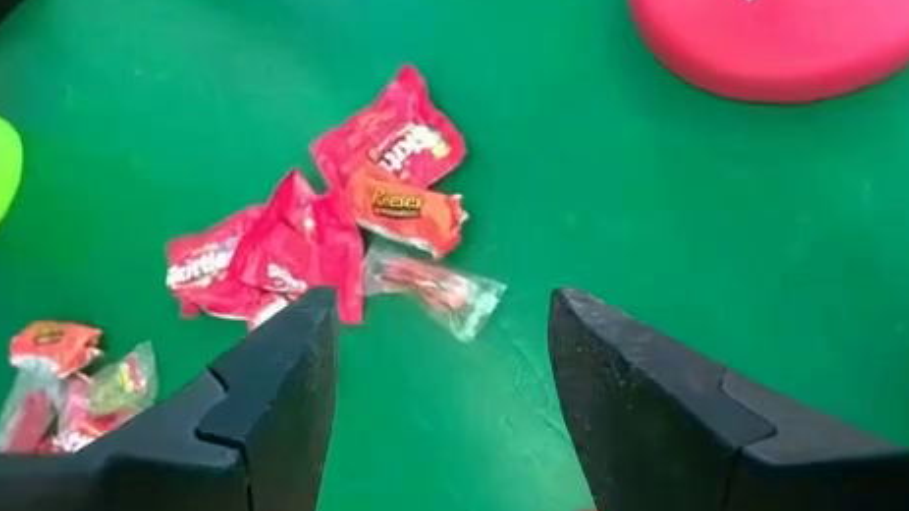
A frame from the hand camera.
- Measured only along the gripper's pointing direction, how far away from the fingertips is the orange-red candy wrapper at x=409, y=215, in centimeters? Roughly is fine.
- About 22 cm.
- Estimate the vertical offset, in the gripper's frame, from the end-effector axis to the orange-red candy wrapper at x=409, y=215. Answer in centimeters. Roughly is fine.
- Move 6 cm down.
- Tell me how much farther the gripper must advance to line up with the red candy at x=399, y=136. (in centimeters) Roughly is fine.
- 26 cm more.
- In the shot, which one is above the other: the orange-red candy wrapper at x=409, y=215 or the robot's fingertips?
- In the shot, the orange-red candy wrapper at x=409, y=215 is above the robot's fingertips.
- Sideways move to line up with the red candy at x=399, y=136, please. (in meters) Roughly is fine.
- Should be 0.01 m to the left.
